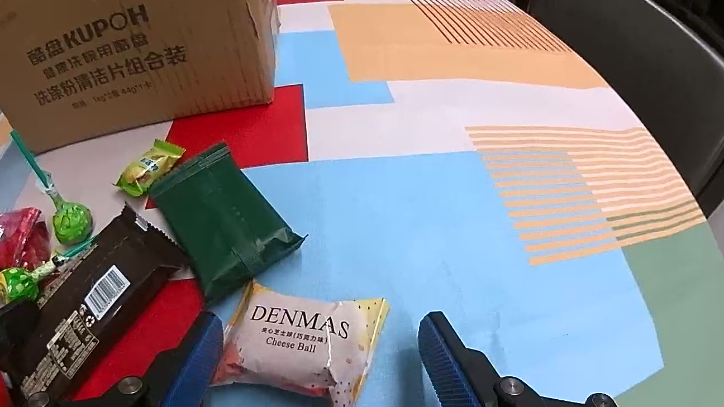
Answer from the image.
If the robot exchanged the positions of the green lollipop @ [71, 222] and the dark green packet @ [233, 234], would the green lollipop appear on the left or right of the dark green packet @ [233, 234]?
Right.
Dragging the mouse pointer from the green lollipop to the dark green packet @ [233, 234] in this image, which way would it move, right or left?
Right.
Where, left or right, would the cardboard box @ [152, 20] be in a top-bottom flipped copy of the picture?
Left.
